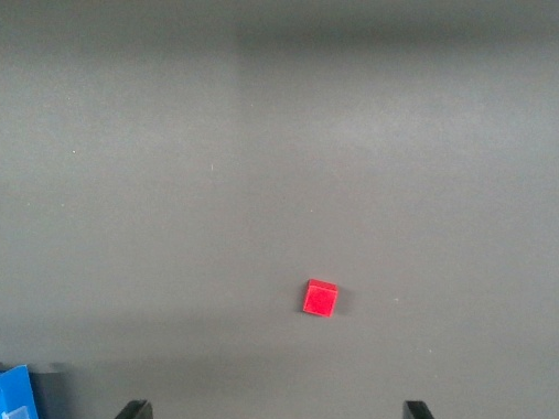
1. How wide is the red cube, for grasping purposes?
39 mm
